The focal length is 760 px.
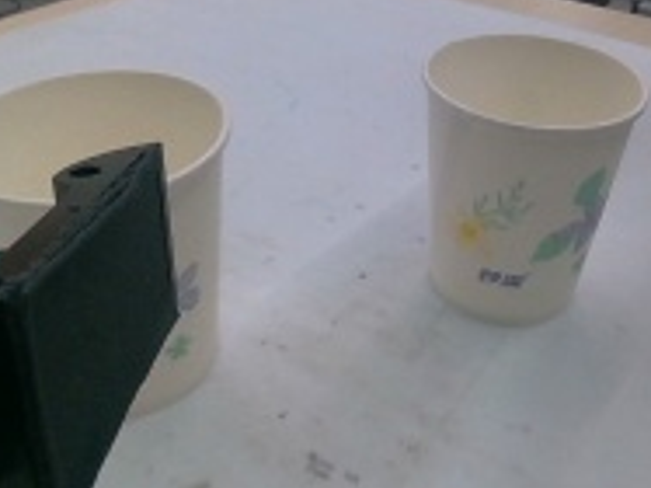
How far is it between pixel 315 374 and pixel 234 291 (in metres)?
0.049

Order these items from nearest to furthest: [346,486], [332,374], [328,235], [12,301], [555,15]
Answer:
[12,301]
[346,486]
[332,374]
[328,235]
[555,15]

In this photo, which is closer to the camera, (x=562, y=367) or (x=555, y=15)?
(x=562, y=367)

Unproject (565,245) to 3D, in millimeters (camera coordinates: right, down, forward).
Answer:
(76, 0, 233)

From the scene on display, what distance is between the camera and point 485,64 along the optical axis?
0.252 meters

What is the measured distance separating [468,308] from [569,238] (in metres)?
0.044

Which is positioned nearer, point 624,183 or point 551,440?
point 551,440

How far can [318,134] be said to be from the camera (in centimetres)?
36.4

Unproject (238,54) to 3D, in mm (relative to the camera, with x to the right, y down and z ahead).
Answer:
(-50, -112, 442)

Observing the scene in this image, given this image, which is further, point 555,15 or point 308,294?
point 555,15

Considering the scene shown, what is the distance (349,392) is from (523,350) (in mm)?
59

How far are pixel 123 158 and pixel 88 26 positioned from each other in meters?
0.411

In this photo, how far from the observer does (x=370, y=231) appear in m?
0.299

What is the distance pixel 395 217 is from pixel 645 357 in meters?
0.110

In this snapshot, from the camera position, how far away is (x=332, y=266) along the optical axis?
28.1 centimetres

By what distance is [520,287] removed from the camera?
244mm

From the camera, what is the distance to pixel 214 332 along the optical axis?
235 millimetres

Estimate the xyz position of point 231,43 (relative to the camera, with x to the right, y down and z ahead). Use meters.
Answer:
(-0.056, -0.122, 0.454)

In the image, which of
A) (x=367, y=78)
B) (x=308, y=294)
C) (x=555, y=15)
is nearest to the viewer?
(x=308, y=294)

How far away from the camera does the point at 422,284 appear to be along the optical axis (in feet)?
0.893

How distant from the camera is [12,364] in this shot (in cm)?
6.9

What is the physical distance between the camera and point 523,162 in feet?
0.694
